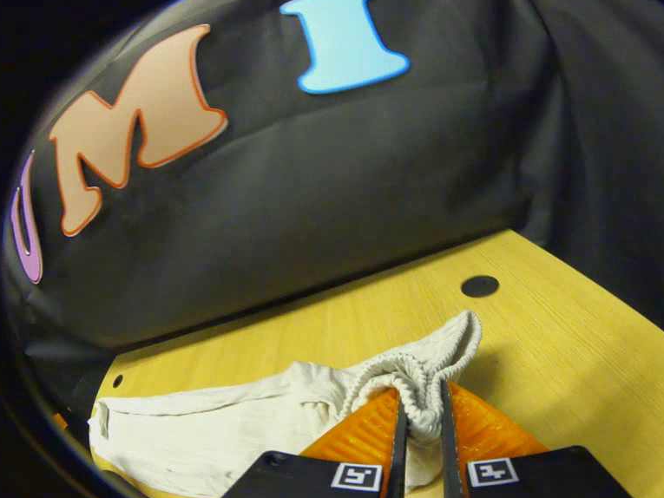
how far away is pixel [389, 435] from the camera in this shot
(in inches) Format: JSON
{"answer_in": 3.4}

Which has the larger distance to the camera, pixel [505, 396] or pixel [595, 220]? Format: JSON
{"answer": "pixel [595, 220]"}

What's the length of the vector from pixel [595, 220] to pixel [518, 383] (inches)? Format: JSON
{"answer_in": 18.4}

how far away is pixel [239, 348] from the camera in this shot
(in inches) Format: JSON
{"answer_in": 16.4}

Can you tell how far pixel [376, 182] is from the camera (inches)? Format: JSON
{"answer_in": 15.2}

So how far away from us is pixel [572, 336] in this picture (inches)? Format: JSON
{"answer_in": 7.6}

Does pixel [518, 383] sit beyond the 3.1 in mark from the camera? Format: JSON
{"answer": true}

